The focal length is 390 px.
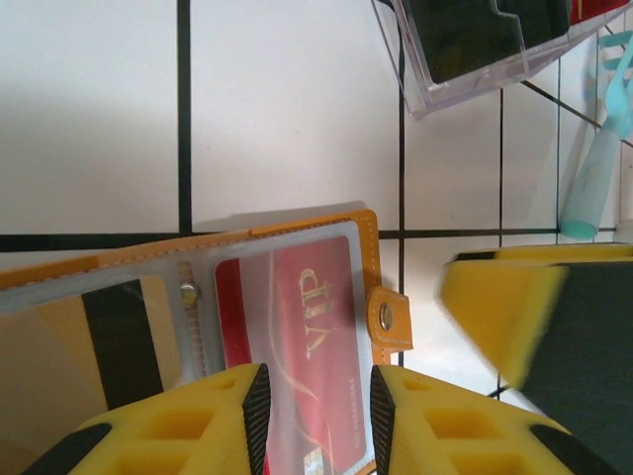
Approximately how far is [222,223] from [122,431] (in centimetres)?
6.7

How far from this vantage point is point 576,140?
12.99 inches

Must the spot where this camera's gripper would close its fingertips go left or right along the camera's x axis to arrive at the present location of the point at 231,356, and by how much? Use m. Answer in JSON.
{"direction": "left", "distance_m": 0.025}

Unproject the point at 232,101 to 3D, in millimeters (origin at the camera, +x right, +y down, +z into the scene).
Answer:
(-25, -43, 120)

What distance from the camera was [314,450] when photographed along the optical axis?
133 mm

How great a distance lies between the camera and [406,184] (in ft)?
0.583

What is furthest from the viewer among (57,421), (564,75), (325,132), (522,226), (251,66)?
(564,75)

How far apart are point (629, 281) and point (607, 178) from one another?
284 mm

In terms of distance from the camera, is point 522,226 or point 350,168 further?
point 522,226

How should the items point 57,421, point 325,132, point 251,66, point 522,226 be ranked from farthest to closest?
1. point 522,226
2. point 325,132
3. point 251,66
4. point 57,421

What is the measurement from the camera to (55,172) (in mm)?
91

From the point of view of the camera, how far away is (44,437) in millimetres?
88

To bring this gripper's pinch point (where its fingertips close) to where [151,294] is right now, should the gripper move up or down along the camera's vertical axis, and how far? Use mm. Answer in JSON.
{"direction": "up", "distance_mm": 20}

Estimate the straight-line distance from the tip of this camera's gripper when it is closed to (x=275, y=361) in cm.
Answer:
3.0

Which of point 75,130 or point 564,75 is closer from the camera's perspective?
point 75,130

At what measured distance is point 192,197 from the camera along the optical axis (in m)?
0.112

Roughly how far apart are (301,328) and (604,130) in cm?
34.5

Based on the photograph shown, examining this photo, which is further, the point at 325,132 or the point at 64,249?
the point at 325,132

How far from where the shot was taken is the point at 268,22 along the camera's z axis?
0.419ft

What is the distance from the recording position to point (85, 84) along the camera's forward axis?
0.309ft

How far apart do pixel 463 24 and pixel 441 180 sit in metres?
0.069

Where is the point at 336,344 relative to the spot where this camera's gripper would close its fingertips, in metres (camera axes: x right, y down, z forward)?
(0.006, 0.003, 0.045)

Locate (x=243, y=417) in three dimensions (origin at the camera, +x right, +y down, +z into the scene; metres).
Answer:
(-0.013, 0.033, 0.073)

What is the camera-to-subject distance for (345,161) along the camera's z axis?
0.498 feet

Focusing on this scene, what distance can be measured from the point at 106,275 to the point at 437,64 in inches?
6.26

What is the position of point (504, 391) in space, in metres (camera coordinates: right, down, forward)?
(0.122, 0.097, 0.250)
